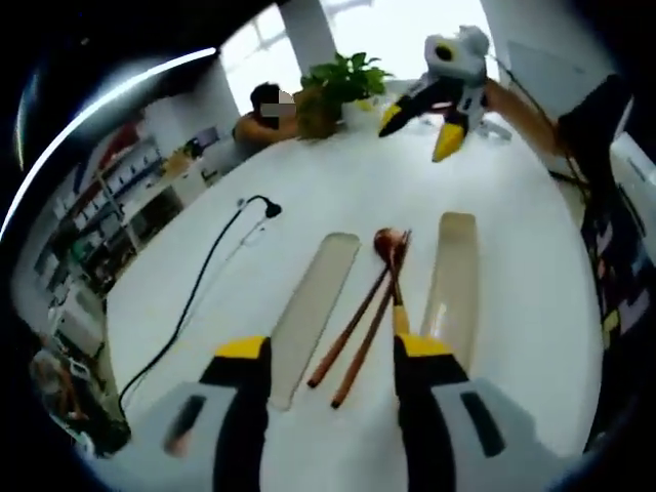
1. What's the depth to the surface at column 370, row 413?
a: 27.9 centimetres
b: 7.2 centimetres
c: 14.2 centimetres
c
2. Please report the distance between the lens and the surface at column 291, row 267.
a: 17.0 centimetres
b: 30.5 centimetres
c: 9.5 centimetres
b
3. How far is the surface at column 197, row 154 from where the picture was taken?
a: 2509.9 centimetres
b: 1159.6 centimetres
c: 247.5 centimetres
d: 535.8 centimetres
c
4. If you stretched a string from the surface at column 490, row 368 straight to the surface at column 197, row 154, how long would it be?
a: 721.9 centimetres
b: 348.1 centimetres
b
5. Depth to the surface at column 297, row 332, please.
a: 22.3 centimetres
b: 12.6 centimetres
a
